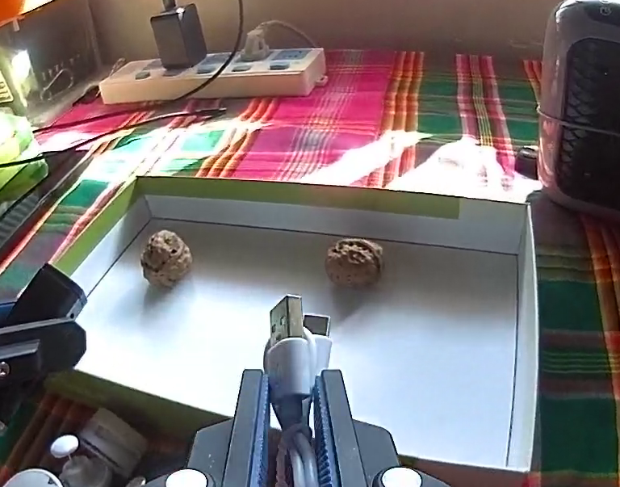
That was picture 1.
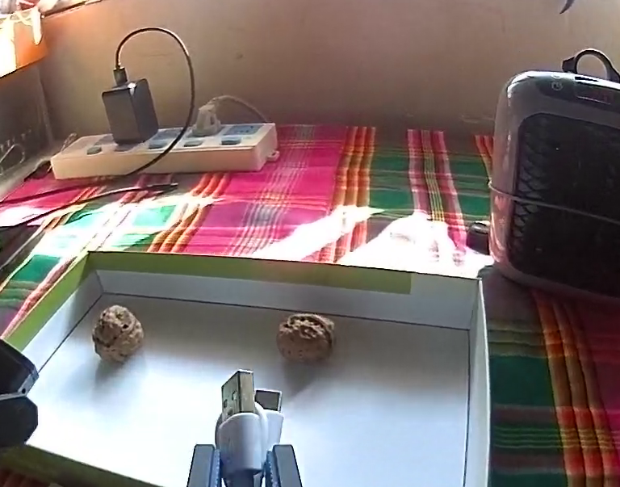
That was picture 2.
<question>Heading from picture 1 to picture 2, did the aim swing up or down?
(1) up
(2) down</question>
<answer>(1) up</answer>
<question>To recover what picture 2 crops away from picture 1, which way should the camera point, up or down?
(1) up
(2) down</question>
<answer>(2) down</answer>
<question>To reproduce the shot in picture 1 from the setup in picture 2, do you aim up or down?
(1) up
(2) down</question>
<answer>(2) down</answer>
